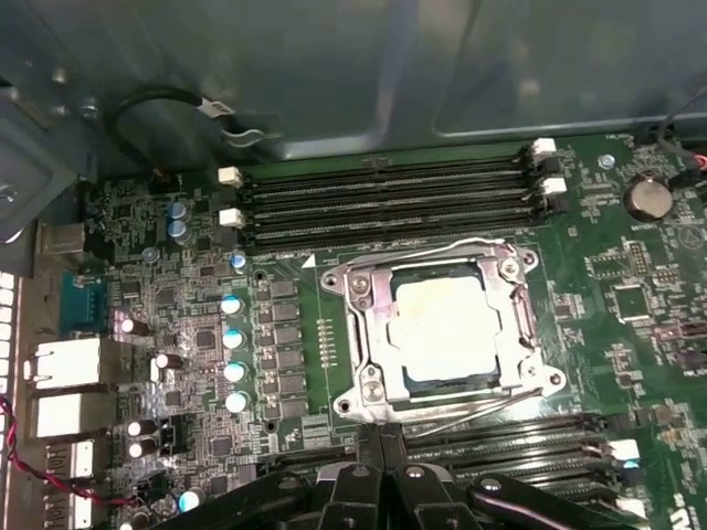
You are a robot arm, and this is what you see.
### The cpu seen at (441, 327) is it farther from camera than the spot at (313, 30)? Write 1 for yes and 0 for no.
1

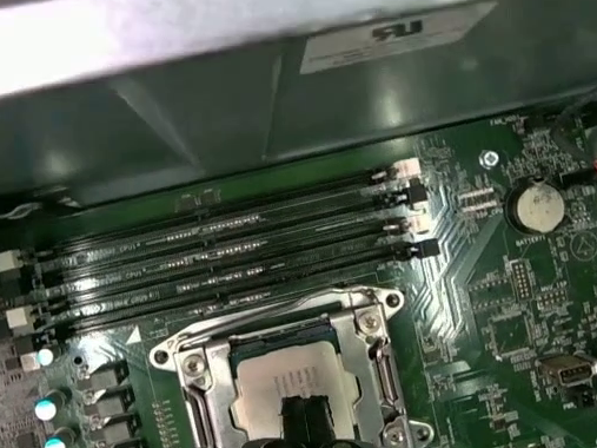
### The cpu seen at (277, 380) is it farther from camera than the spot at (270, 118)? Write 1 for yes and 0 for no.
1

